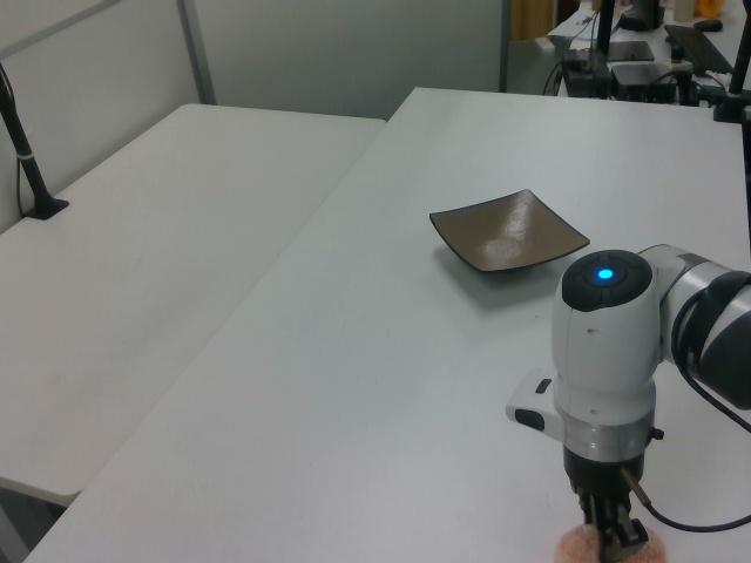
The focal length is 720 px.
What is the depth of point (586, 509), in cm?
77.0
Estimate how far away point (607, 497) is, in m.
0.671
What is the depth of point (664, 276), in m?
0.591
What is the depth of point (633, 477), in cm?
66.2
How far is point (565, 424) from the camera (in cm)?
64.0
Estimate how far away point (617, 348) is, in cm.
55.9
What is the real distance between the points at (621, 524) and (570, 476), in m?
0.062
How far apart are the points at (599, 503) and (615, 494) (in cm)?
3.8
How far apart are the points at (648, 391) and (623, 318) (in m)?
0.096
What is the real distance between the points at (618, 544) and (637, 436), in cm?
12.1
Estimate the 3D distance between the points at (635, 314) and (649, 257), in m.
0.074
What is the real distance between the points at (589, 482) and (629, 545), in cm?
7.1
